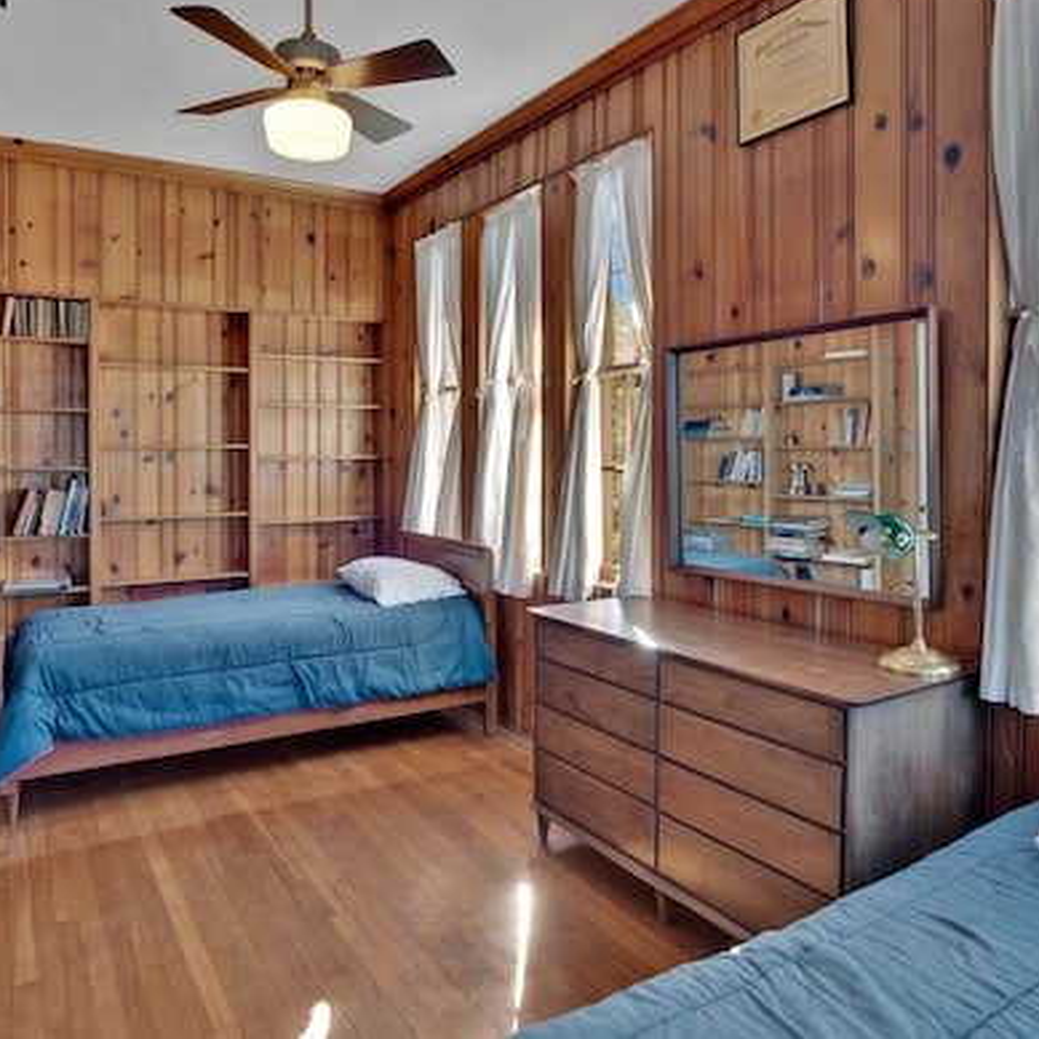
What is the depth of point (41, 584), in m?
4.633
